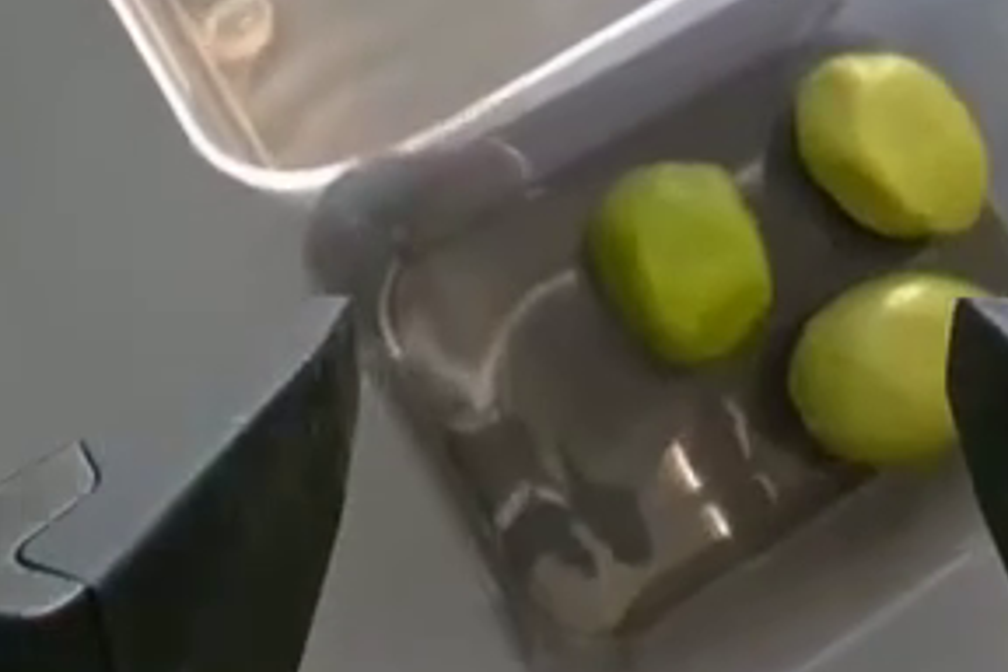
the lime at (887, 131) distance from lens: 30.8 centimetres.
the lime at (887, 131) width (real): 4.9 centimetres.
